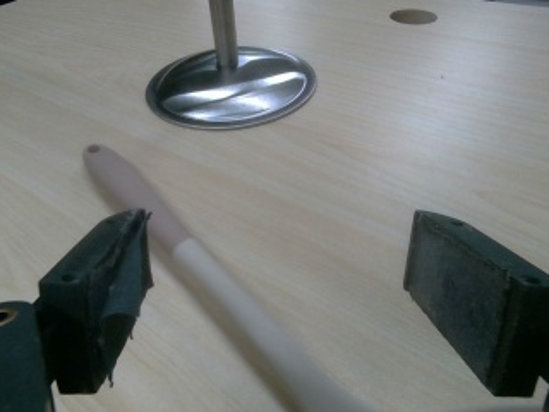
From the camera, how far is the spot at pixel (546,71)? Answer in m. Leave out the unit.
0.328

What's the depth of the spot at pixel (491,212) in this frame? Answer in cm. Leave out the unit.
21.6

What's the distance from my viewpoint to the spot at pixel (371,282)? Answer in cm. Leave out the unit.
18.4

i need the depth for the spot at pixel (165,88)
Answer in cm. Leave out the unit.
31.5

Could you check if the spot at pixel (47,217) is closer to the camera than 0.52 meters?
Yes.

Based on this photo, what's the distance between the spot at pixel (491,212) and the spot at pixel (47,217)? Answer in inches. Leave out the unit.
10.2

